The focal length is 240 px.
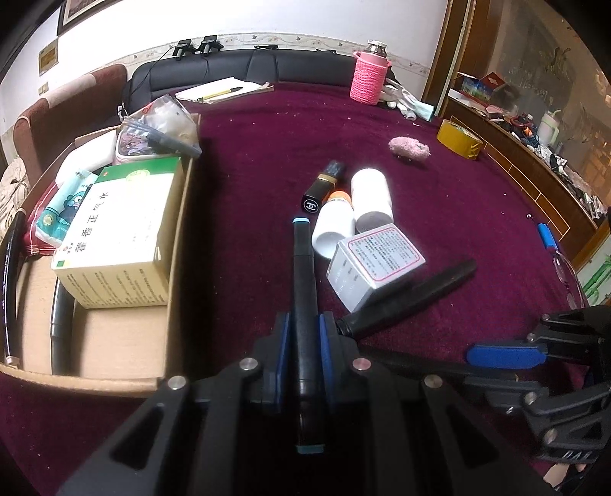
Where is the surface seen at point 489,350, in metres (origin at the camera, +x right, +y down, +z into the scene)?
(0.119, 0.060, 0.107)

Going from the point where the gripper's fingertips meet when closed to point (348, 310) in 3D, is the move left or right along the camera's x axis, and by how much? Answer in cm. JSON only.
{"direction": "right", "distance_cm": 2.7}

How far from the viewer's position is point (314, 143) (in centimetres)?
28.5

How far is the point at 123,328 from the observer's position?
4.09 inches

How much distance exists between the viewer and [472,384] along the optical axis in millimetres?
90

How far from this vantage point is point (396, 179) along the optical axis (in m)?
0.26

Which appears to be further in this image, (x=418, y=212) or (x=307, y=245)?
(x=418, y=212)

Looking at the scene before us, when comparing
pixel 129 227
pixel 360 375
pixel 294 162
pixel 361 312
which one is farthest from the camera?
pixel 294 162

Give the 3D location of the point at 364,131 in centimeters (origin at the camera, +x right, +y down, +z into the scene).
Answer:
(10.2, -21.3, 34.9)

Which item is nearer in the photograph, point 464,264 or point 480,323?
point 480,323

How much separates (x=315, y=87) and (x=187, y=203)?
1.939 feet

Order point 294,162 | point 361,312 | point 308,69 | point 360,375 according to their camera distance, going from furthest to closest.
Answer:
point 308,69, point 294,162, point 361,312, point 360,375

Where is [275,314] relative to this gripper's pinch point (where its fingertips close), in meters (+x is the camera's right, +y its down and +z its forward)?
(-0.017, -0.001, 0.003)

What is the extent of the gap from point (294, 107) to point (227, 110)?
13.1 centimetres

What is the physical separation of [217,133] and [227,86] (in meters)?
0.32

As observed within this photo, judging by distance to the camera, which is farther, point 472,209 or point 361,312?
point 472,209

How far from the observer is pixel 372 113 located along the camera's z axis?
1.466 feet

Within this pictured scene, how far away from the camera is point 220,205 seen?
0.611 feet

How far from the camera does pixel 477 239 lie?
212 millimetres

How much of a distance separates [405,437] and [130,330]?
0.14m

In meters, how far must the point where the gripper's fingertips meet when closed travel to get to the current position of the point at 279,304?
0.02

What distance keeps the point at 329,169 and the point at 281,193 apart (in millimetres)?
52

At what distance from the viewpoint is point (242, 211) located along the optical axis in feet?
0.61

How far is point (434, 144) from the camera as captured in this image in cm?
39.4

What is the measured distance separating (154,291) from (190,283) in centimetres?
3.1

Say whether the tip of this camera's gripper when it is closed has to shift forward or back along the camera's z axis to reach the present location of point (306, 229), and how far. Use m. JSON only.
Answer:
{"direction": "forward", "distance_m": 0.032}

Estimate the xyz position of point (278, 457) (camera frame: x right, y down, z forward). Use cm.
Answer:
(-1.3, 10.0, 8.4)
